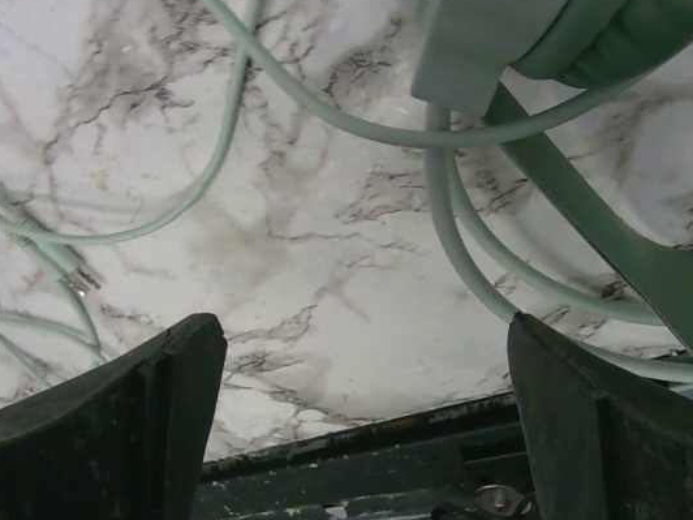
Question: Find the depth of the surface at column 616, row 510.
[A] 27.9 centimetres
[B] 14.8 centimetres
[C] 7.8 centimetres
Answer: [C] 7.8 centimetres

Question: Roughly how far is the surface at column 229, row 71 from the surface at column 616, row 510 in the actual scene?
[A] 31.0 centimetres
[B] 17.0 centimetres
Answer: [B] 17.0 centimetres

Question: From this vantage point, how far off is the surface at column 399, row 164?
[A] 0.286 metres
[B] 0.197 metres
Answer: [B] 0.197 metres

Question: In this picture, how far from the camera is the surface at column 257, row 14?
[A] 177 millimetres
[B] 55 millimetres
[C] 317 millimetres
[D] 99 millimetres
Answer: [A] 177 millimetres

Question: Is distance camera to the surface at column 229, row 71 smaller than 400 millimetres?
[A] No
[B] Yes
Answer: [B] Yes

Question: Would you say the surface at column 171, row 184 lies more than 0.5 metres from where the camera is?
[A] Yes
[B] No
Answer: [B] No

